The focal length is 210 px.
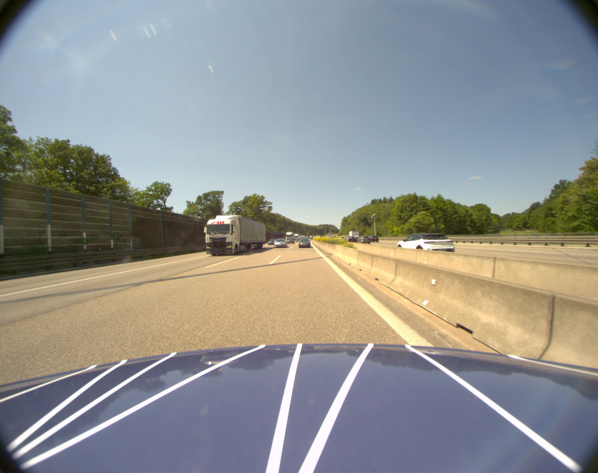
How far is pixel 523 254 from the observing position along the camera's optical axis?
46.7ft

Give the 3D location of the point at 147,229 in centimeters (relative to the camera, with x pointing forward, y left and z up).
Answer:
(2060, 1496, 93)

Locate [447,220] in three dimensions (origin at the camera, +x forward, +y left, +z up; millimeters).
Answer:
(72842, -51277, 6414)

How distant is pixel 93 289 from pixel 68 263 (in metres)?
7.69

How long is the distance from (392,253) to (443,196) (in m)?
84.5

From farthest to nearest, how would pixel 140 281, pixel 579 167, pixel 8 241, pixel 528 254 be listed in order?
pixel 579 167 > pixel 528 254 > pixel 8 241 > pixel 140 281

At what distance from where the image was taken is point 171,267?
524 inches

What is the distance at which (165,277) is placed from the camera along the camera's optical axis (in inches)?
385

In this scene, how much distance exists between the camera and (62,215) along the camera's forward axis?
13426 millimetres

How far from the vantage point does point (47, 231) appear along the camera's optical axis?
12.6 meters

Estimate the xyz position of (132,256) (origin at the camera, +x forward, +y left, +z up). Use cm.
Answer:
(1691, 1351, -137)

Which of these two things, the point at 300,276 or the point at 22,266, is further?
the point at 22,266

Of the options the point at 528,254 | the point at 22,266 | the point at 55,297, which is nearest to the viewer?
the point at 55,297

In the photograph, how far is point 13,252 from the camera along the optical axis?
11069 millimetres

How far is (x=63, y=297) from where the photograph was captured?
6.64m

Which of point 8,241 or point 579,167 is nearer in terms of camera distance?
point 8,241

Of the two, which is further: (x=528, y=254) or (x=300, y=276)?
(x=528, y=254)

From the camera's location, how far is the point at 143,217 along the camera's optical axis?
2021 cm

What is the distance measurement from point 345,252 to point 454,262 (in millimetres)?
6291

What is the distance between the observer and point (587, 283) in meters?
3.36

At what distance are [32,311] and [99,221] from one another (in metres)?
13.7

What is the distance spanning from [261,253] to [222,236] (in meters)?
4.31

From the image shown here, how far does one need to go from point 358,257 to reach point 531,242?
20792 millimetres
